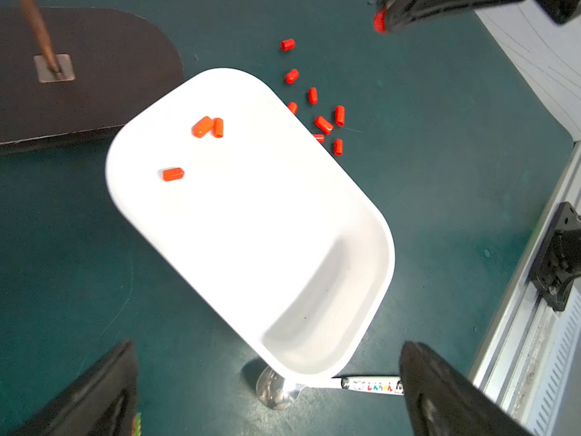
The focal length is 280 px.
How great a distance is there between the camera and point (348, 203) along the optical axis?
287 millimetres

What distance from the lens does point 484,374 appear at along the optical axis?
376mm

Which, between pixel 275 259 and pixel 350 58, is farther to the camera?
pixel 350 58

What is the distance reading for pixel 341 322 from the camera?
10.46 inches

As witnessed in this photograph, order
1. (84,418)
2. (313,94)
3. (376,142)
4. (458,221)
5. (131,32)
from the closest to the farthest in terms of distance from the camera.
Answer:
(84,418) → (131,32) → (313,94) → (376,142) → (458,221)

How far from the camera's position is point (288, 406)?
0.253m

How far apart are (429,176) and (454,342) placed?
20.7 centimetres

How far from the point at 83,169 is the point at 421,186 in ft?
1.331

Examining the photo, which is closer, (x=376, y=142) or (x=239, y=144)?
(x=239, y=144)

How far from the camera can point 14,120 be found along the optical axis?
202 millimetres

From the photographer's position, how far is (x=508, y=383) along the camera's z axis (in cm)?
38.9

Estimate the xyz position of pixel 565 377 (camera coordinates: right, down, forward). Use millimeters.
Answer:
(393, 213, 439)

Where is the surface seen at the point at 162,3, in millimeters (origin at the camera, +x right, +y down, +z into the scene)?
(-144, -225, 292)

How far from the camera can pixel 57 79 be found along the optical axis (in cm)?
21.9

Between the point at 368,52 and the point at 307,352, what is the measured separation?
1.307ft

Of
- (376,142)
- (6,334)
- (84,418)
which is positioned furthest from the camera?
(376,142)

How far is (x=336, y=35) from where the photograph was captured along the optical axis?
0.400m

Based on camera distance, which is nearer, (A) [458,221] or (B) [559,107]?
(A) [458,221]

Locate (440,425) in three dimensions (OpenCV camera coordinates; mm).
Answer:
(42, 55, 85)

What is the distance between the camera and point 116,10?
25.6cm

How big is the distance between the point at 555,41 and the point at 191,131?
72.3 centimetres

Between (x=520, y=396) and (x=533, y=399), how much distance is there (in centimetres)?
2.5

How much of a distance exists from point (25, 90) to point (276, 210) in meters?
0.238
